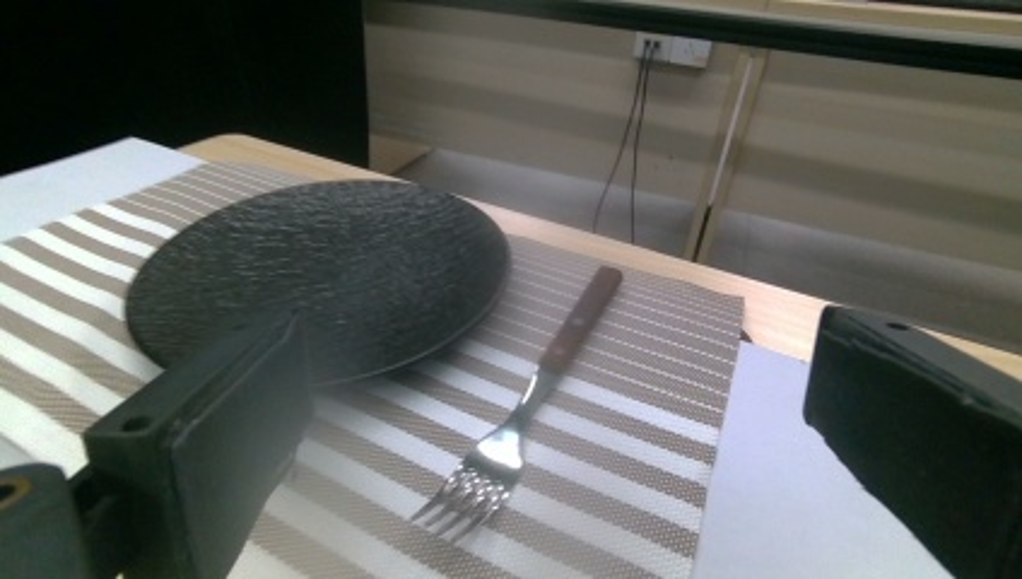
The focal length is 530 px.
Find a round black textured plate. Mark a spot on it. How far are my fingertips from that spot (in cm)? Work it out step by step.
Where the fingertips would meet: at (551, 319), depth ≈ 11.2 cm
Round black textured plate: at (326, 271), depth ≈ 31.7 cm
Ahead = object depth − fingertip depth = 31.7 − 11.2 = 20.5 cm
Right of the fingertips ≈ -12.0 cm
Down from the fingertips ≈ -1.7 cm
Total distance = √(ahead² + right² + down²) = √(20.5² + (-12.0)² + (-1.7)²) = 23.8 cm
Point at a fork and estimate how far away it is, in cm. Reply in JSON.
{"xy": [531, 399], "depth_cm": 25.0}
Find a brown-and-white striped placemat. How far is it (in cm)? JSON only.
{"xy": [627, 483], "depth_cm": 21.6}
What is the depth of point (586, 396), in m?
0.255
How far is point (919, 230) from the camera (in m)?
1.203
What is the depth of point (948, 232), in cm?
117.9
